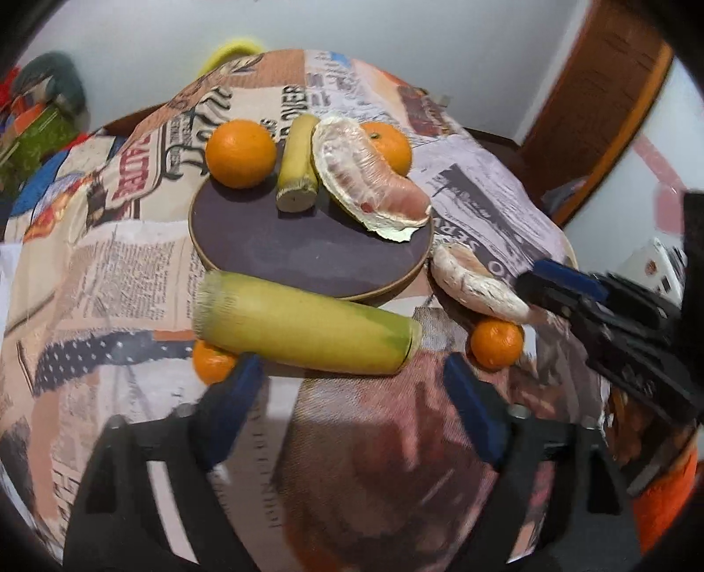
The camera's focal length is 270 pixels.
The point at 522,151 is at a depth of 68 inches.
Looking through the camera, the point at 477,156 is about 13 inches away.
The estimated depth of the point at 172,348 from the camera is 5 inches.
In the comparison between the point at 531,388 and the point at 296,299, the closer to the camera is the point at 296,299.
